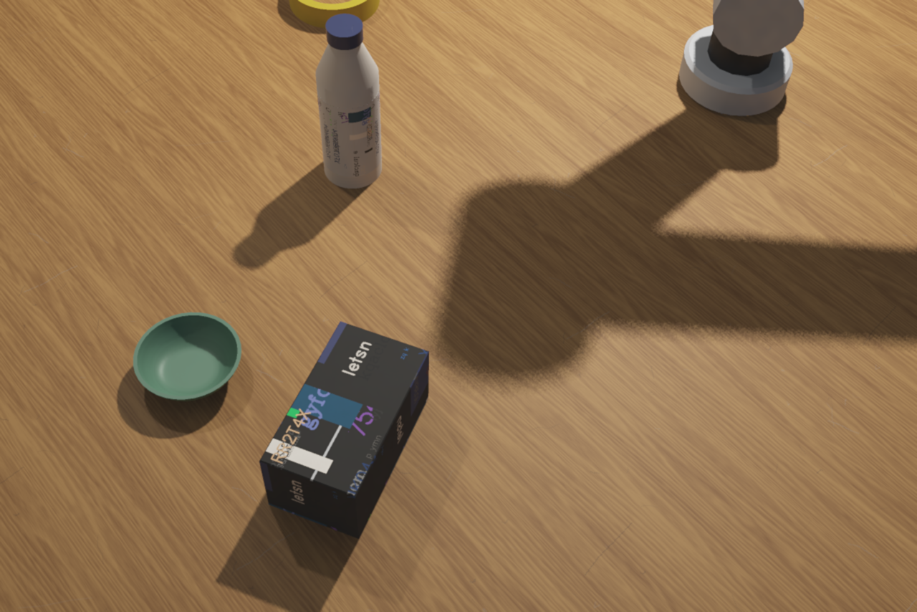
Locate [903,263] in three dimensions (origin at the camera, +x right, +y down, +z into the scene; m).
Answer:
(0.390, -0.037, 0.983)

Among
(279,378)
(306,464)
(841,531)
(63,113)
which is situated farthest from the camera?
(63,113)

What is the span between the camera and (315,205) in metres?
1.00

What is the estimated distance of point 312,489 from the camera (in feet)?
2.54

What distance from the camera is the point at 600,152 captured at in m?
1.06

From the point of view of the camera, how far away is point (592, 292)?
95.3 cm

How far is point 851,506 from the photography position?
32.88 inches

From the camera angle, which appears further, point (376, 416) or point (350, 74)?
point (350, 74)

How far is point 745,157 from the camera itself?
3.472 ft

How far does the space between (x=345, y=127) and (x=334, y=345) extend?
8.72 inches

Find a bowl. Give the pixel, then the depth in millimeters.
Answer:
(187, 356), 895 millimeters

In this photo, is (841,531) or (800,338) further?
(800,338)

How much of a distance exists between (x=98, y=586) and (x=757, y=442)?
0.50m

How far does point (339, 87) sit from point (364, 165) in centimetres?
9.2

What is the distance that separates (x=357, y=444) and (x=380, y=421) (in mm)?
25

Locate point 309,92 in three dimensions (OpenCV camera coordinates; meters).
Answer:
(-0.145, -0.208, 1.095)

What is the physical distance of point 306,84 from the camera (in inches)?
43.42

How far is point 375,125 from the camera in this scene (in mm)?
975
